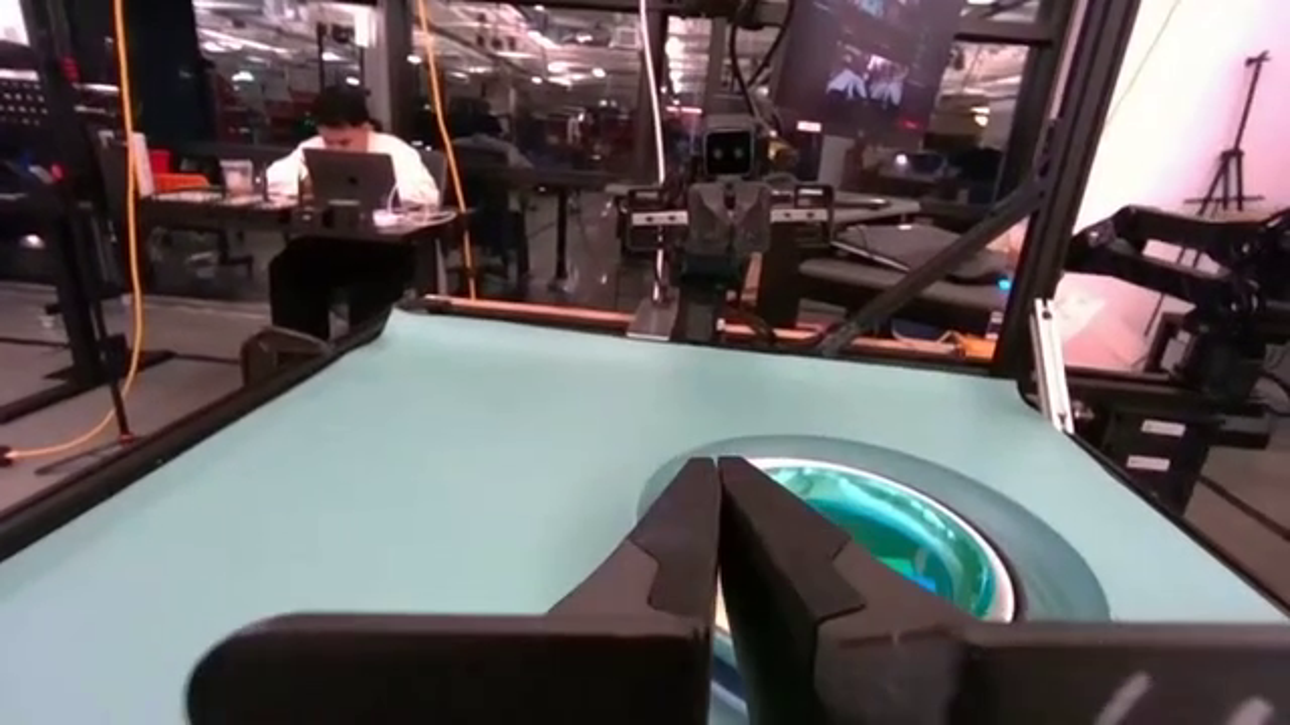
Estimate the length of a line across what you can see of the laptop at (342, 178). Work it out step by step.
Actual span: about 29.9 cm
Edges: (309, 176), (393, 182)
Apparent span = sqrt((393 - 309)^2 + (182 - 176)^2) = 84 px
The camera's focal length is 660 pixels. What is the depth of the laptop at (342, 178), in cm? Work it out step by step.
Depth = focal length * actual span / apparent span = 660 * 29.9 / 84 = 234.9 cm
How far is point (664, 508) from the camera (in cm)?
8.4
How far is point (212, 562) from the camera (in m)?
0.375
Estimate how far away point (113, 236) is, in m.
2.003
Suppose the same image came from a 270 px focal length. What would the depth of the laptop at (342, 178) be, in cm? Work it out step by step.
Depth = focal length * actual span / apparent span = 270 * 29.9 / 84 = 96.1 cm
